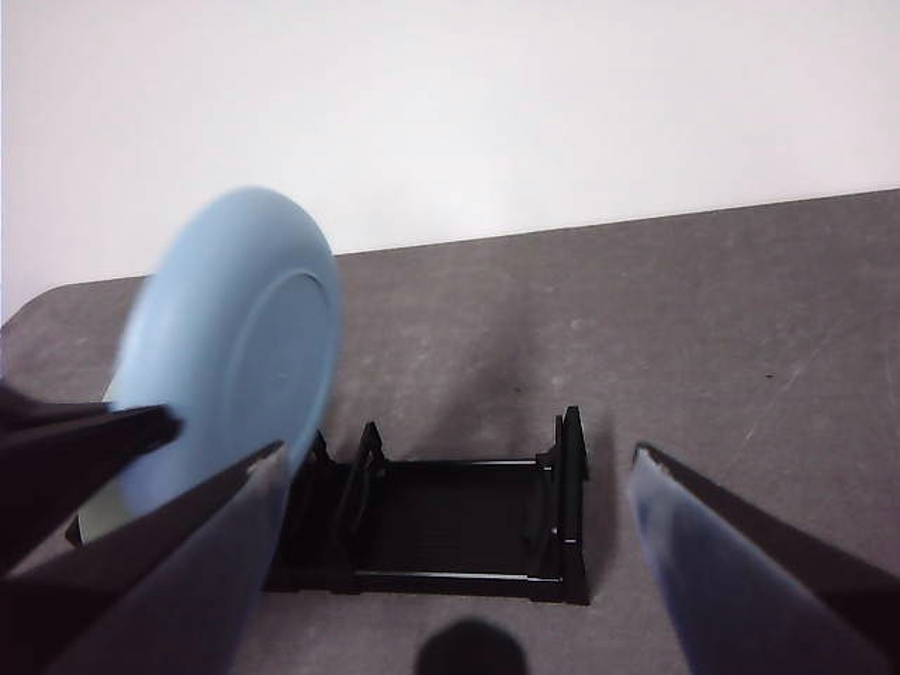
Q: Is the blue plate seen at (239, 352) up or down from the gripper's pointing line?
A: down
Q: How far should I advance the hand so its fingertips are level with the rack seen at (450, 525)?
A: roughly 31.0 centimeters
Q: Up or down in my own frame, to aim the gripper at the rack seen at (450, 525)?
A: down
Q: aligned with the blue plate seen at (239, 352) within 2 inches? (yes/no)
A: no
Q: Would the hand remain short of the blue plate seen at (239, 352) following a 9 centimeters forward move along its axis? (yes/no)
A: yes
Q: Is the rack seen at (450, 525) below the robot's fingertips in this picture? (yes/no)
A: yes
